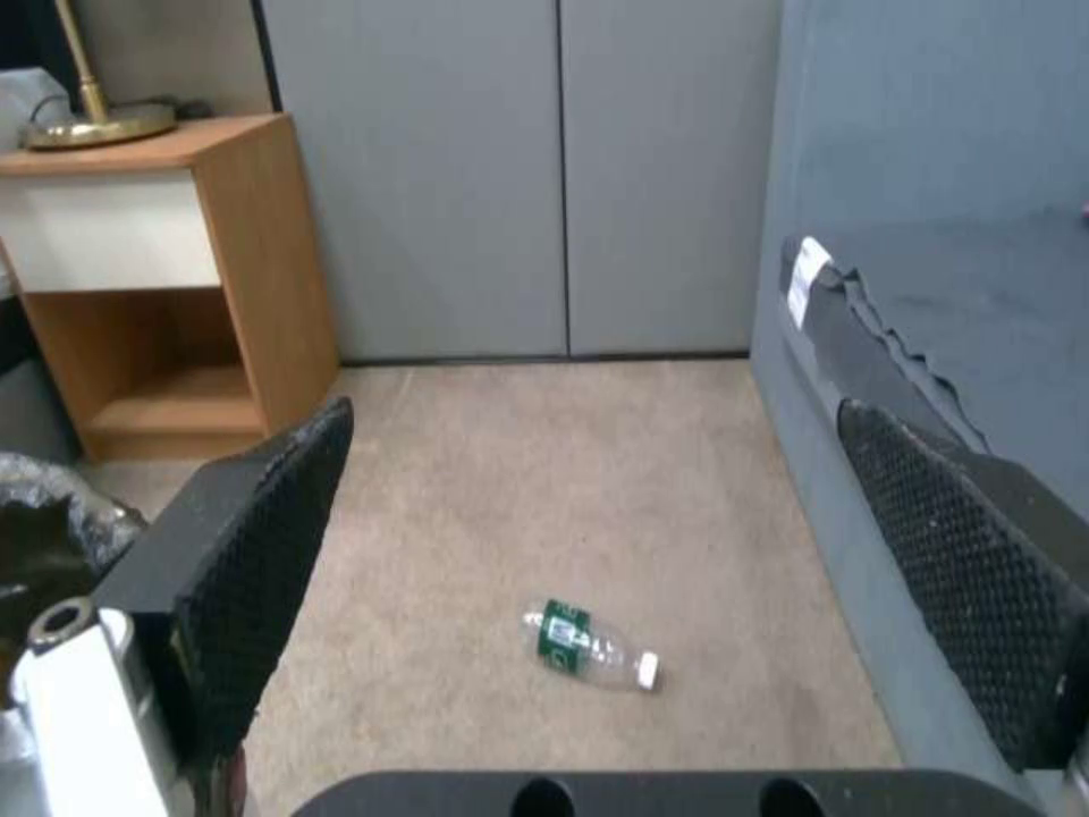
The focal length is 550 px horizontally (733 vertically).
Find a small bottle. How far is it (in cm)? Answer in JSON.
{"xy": [590, 648], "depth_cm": 72.7}
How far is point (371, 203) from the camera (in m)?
1.26
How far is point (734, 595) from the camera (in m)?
0.82
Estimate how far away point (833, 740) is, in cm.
65.0
